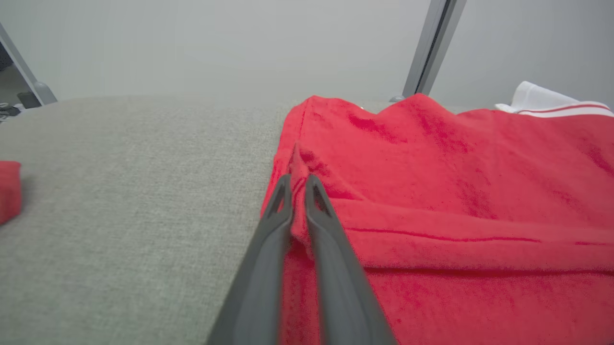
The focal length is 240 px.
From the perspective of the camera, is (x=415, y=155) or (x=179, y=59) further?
(x=179, y=59)

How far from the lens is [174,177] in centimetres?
17.0

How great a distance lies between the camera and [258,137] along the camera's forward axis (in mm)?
212

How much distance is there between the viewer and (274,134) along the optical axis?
0.216m

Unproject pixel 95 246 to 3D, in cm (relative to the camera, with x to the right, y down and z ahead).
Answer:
(-11.9, 4.6, 12.7)

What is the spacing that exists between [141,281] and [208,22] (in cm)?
53.6

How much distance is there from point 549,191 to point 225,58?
58.8 cm

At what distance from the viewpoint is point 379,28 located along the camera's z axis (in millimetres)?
474

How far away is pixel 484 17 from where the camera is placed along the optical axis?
0.446m

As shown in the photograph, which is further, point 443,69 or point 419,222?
point 443,69

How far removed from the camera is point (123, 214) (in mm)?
144

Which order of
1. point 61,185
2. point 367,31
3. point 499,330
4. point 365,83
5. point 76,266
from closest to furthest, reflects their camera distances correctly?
point 499,330 → point 76,266 → point 61,185 → point 367,31 → point 365,83

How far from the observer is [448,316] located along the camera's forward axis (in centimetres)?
9.8

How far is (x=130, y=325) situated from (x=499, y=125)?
0.295 meters

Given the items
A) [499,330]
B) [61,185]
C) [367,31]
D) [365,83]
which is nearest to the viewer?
[499,330]

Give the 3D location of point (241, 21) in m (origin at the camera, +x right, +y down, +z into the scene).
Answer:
(-0.136, -0.301, 0.483)

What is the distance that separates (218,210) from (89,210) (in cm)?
8.5

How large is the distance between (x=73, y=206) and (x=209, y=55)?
48.6cm

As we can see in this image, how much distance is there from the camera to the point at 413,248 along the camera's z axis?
0.111m

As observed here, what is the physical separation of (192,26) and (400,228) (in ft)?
1.910

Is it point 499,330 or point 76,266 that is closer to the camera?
point 499,330

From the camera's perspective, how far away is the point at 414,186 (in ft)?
0.522

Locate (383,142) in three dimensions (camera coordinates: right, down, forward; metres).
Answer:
(0.066, -0.020, 0.200)
